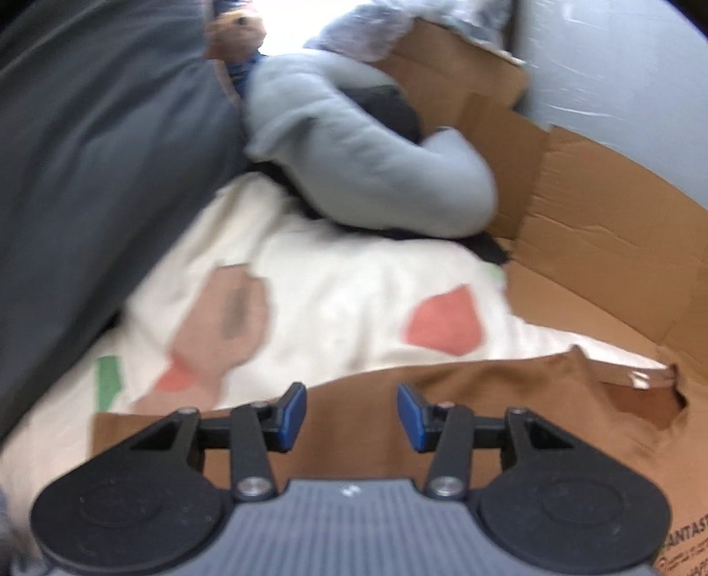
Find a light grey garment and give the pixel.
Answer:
(354,155)

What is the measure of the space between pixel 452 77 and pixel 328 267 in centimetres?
33.8

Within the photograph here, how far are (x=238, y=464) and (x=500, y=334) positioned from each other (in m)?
0.24

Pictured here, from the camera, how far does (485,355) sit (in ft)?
0.77

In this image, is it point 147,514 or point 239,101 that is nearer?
point 147,514

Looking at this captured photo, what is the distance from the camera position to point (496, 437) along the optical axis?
3.60 inches

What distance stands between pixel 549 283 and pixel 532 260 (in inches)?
1.77

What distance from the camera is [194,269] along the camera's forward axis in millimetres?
243

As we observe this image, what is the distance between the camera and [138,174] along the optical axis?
0.19m

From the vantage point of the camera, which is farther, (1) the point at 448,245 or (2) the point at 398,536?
(1) the point at 448,245

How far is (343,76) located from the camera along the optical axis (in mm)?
295

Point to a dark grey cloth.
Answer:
[102,169]

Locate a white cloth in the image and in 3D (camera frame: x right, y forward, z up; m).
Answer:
(336, 284), at (-0.010, 0.235, 0.018)

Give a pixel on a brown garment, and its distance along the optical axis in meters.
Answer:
(376, 399), 0.188 meters

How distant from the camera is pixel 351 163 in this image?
0.23 metres

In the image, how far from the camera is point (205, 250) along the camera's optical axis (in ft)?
0.82

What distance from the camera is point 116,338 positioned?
23.2 cm

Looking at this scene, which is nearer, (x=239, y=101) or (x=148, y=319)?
(x=148, y=319)

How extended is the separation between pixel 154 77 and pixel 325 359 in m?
0.28

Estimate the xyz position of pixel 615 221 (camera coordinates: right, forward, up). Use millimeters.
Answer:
(369, 332, 123)

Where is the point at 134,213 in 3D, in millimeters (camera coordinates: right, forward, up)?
(-166, 204, 73)
